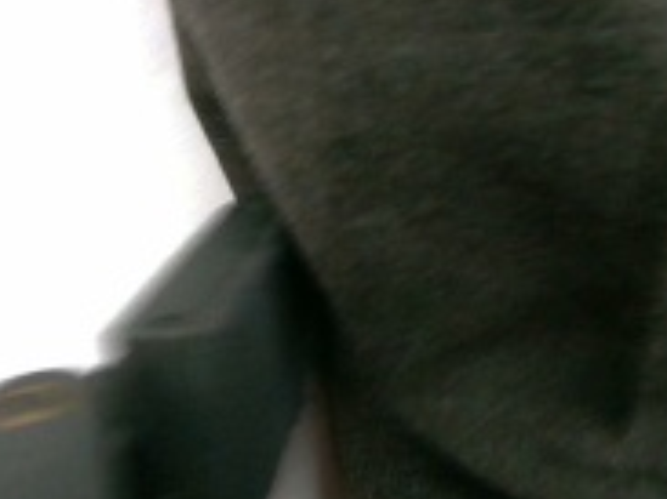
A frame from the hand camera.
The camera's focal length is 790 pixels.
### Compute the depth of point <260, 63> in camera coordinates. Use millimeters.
Roughly 105 mm from the viewpoint.

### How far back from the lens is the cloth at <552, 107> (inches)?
Looks like 3.6 in.

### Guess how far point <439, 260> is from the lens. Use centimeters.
That's 10.3 cm.

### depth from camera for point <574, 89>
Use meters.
0.091 m from the camera.

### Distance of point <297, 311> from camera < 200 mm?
yes

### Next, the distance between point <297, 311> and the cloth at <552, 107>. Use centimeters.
That's roughly 4.0 cm.

